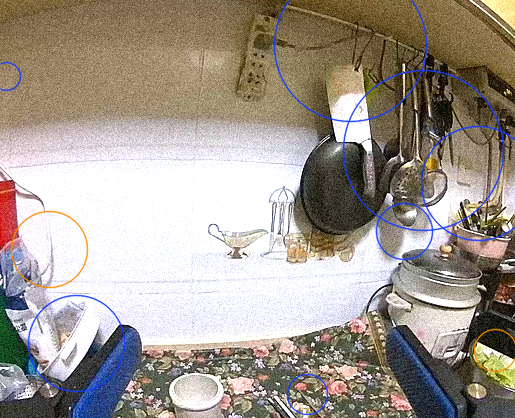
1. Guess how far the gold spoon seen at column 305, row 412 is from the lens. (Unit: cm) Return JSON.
{"estimate_cm": 46.1}
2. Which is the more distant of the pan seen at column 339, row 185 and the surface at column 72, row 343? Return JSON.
{"estimate": "pan seen at column 339, row 185"}
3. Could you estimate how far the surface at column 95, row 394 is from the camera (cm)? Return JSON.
{"estimate_cm": 6.7}
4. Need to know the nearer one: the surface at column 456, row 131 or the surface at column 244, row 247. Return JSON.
{"estimate": "surface at column 244, row 247"}
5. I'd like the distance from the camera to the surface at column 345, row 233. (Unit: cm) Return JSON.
{"estimate_cm": 66.7}
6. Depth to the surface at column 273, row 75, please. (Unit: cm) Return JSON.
{"estimate_cm": 60.6}
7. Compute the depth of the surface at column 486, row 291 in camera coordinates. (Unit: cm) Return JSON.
{"estimate_cm": 64.7}
